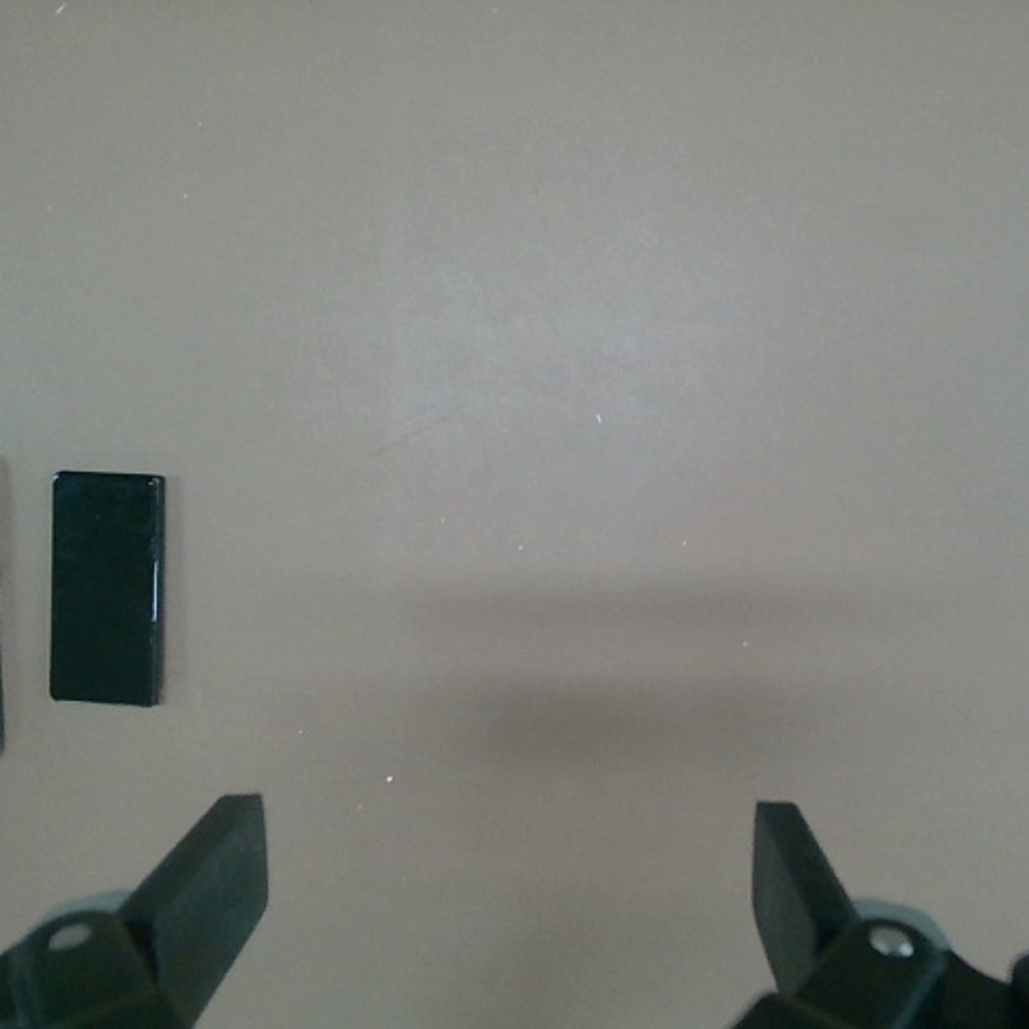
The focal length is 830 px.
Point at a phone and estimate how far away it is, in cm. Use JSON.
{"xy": [108, 513], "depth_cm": 55.2}
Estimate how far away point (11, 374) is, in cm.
55.1
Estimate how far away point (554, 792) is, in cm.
57.2
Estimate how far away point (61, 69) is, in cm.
53.5
